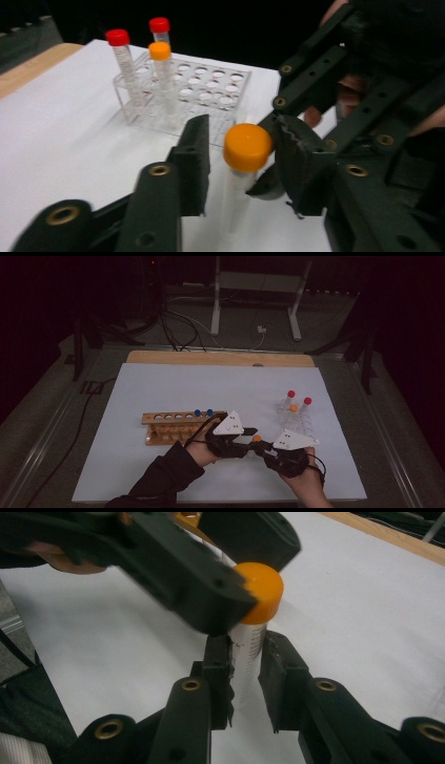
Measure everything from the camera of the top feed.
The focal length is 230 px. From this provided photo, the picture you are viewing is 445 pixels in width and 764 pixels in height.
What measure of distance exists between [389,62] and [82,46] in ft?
1.926

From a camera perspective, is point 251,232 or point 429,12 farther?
point 251,232

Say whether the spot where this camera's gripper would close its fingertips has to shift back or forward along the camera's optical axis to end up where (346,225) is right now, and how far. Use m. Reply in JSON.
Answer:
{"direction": "back", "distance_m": 0.049}

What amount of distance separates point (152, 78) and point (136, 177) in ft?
0.396

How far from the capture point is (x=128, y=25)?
1170 millimetres

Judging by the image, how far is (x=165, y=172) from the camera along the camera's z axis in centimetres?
7.0

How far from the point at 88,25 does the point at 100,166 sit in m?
1.297

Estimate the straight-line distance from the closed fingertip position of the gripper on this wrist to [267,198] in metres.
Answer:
0.036

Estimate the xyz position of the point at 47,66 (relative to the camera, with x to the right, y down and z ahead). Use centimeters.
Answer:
(-34.9, -11.9, 45.1)

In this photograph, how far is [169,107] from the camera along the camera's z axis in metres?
0.281

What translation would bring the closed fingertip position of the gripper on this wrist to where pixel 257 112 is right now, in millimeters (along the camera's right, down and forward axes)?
(44, -30, 235)

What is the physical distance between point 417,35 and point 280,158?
0.282ft

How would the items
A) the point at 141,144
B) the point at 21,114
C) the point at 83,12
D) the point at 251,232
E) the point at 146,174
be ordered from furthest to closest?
the point at 83,12
the point at 21,114
the point at 141,144
the point at 251,232
the point at 146,174

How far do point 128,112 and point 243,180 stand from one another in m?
0.237

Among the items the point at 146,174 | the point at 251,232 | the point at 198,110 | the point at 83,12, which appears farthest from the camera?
the point at 83,12

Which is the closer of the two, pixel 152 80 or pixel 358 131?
pixel 358 131

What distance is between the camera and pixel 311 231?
22.4 centimetres

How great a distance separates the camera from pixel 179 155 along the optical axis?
0.244 feet

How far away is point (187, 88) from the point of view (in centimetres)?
27.1

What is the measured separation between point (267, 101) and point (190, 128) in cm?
29.1

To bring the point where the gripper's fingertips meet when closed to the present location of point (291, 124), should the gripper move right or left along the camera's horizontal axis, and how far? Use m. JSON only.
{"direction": "right", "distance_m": 0.017}

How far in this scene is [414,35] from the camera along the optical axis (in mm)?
107

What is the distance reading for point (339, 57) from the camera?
129mm

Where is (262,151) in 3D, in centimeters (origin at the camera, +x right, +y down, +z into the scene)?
(1.7, 1.1, 9.7)

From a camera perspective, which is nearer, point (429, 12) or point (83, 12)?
point (429, 12)

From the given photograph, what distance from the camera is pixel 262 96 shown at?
0.373 metres

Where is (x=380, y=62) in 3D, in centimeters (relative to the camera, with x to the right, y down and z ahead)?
(8.2, -3.3, 11.7)
